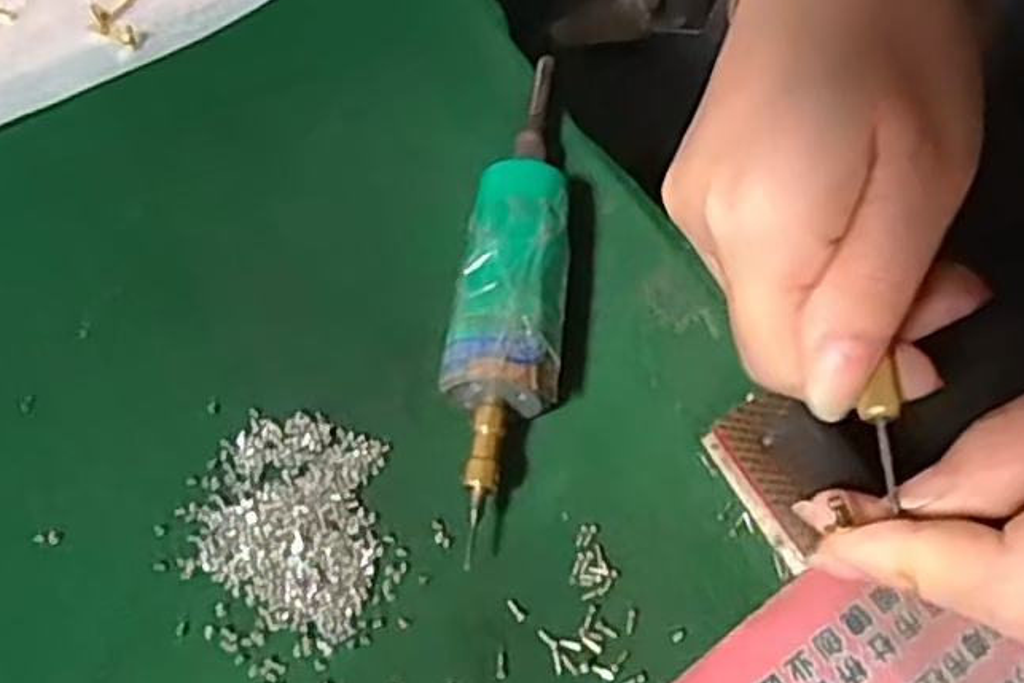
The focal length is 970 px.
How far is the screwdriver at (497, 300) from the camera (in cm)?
25.9
